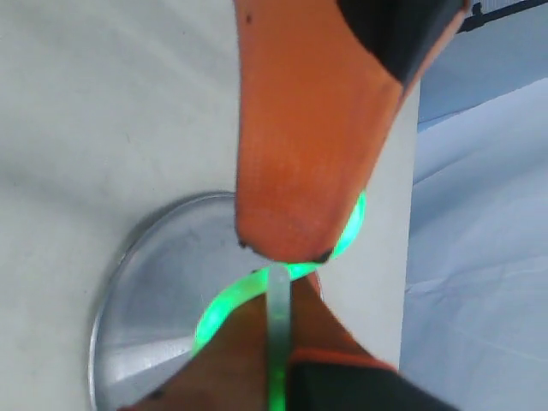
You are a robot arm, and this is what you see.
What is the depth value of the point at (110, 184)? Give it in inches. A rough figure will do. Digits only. 13
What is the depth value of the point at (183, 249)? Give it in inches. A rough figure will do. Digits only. 14
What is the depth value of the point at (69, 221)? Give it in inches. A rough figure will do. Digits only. 12
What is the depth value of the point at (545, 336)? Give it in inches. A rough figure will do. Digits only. 28
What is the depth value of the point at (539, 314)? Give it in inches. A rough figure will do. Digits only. 28
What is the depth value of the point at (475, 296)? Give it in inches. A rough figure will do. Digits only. 32
